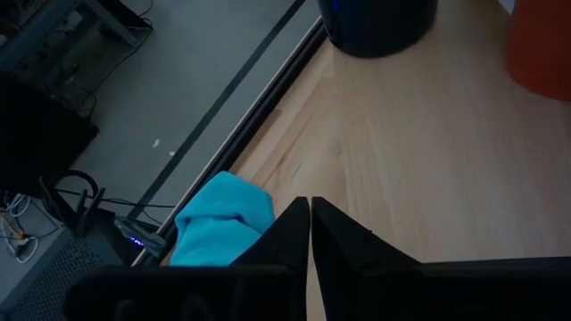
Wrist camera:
Is the spot at (83,162) or the blue cloth at (219,223) the nearer one?
[1] the spot at (83,162)
[2] the blue cloth at (219,223)

[2] the blue cloth at (219,223)

Looking at this photo, would you say the spot at (516,234) is nearer to the camera than the spot at (63,14)?
[1] No
[2] Yes

[2] Yes

Is the spot at (120,137) more distant from the camera than 4.8 m?
[1] Yes
[2] No

[2] No

